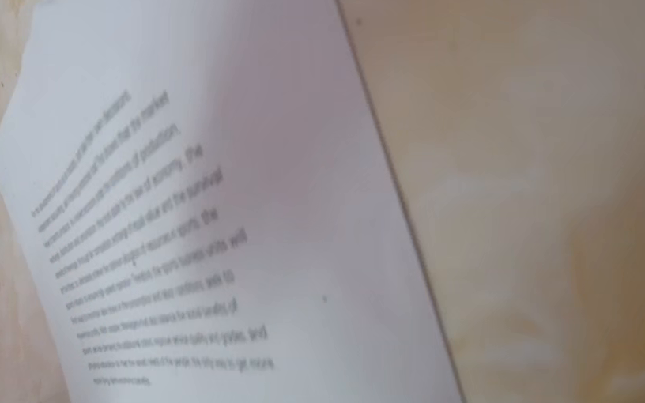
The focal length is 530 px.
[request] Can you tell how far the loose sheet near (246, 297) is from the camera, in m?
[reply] 0.134
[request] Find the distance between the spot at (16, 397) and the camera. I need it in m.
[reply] 0.304
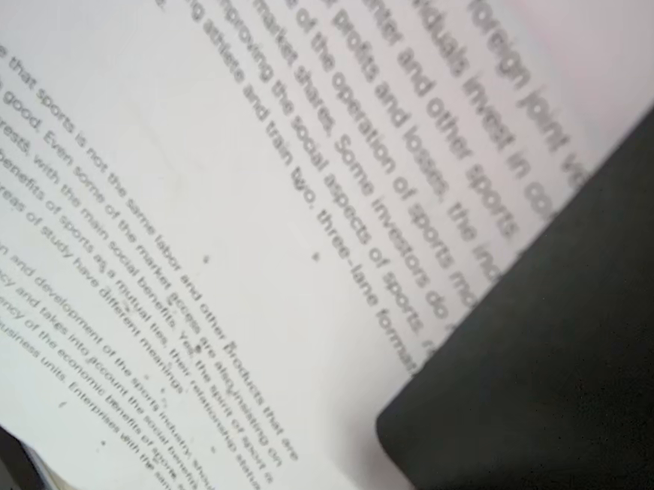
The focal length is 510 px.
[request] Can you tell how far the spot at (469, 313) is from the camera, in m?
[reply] 0.070
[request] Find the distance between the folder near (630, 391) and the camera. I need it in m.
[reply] 0.059
